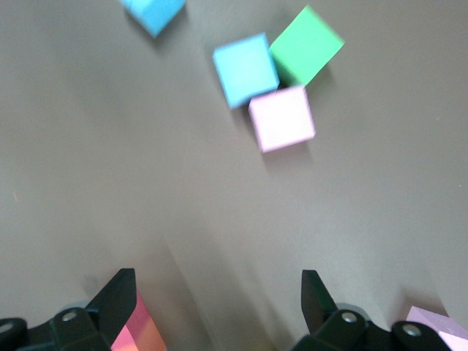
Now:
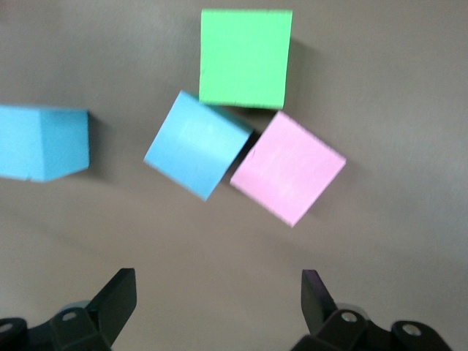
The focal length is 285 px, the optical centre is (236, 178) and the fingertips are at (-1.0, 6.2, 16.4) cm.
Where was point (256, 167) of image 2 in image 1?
[272, 105]
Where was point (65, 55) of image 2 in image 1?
out of view
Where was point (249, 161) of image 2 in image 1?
[271, 100]
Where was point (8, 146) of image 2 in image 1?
out of view
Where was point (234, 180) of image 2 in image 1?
[253, 106]
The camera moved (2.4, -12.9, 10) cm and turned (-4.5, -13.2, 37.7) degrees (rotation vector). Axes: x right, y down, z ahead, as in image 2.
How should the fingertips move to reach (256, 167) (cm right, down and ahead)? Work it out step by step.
In image 1: (272, 105)
Lens distortion: small
With the camera's turn undone = (272, 105) rotated by (4.5, 13.2, -37.7) degrees = (274, 50)
Shift in y = 50 - 167 = -117 px
Pixels from centre = 50 - 178 = -128 px
Depth = (focal length * move down - pixels from centre * move ahead) / shift = (285 * (-12.9) - (-128) * 10) / (-117) = (-3676.5 - (-1280)) / (-117) = -2396.5 / (-117) = 20.5 cm
Right of the camera = (x - centre x) * depth / focal length = (256 - 236) * 20.5 / 285 = 1.4 cm
Down from the camera = (y - centre y) * depth / focal length = (167 - 178) * 20.5 / 285 = -0.8 cm
Offset = (right, down, depth) - fingertips = (1.4, -0.8, 20.5) - (-1.0, 6.2, 16.4) = (2.4, -7.0, 4.1) cm
Between the fingers? no
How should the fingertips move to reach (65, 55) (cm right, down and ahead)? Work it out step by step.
In image 1: out of view, so can't triangulate
Depth ≈ 26.9 cm
Right of the camera ≈ -16.4 cm
Down from the camera ≈ -11.8 cm
Offset = (right, down, depth) - fingertips = (-16.4, -11.8, 26.9) - (-1.0, 6.2, 16.4) = (-15.4, -18.0, 10.5) cm
Between the fingers? no
